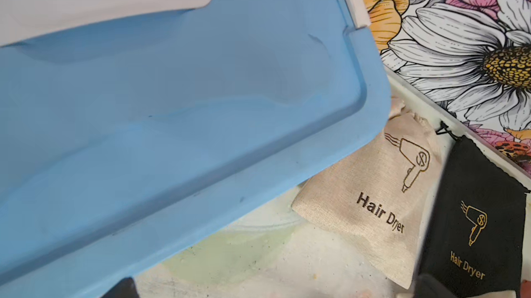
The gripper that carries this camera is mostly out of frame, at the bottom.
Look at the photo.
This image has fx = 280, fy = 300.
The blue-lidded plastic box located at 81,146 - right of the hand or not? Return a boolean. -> False
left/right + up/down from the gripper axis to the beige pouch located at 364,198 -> 0.099 meters right / 0.120 meters down.
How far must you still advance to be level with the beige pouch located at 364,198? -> 0.197 meters.
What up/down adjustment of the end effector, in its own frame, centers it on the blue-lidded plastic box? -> 0.027 meters up.
